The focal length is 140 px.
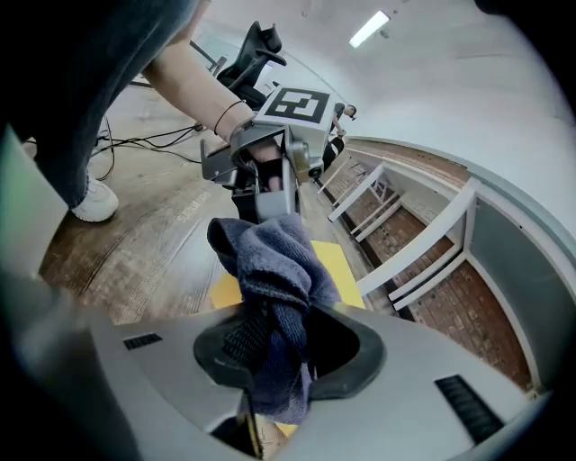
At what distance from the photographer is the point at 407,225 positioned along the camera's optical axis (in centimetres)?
109.7

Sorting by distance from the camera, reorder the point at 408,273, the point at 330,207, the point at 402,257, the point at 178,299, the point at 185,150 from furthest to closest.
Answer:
1. the point at 330,207
2. the point at 408,273
3. the point at 185,150
4. the point at 402,257
5. the point at 178,299

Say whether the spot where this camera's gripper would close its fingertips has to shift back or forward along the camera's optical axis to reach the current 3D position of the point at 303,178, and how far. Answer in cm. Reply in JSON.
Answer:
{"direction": "forward", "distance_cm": 6.7}

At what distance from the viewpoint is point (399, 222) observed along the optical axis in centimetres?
118.3

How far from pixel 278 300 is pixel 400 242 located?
1467 millimetres

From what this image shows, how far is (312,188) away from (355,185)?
0.64m

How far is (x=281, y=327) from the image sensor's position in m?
0.08

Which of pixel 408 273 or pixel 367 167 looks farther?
pixel 367 167

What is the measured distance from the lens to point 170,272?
20.1 centimetres

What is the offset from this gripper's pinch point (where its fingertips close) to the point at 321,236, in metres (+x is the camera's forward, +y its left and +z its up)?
(0.742, -0.201, 0.020)

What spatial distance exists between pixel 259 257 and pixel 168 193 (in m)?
0.41

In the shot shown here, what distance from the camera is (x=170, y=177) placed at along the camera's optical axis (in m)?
0.34

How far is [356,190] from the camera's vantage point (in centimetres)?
113.1

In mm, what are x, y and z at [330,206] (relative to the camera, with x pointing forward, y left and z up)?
(1860, -558, 346)

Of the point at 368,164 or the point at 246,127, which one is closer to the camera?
the point at 246,127

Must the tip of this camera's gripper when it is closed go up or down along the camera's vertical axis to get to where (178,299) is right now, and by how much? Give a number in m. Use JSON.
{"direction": "down", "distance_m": 0.066}

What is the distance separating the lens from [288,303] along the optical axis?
0.09 metres

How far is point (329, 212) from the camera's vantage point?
153.7cm

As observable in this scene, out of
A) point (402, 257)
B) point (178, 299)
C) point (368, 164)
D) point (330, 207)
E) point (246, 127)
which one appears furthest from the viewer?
point (330, 207)

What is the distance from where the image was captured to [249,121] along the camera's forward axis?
10.6 centimetres

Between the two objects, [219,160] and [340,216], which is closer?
[219,160]

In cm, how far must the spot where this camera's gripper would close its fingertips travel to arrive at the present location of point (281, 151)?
13.0

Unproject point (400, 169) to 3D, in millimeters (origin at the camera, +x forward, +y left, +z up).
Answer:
(794, -801, 453)

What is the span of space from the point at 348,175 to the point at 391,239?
1.29m

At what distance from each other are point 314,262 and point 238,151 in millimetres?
115

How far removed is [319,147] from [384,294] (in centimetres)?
121.5

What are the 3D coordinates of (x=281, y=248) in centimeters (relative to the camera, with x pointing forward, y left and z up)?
(9.8, 0.7, -1.3)
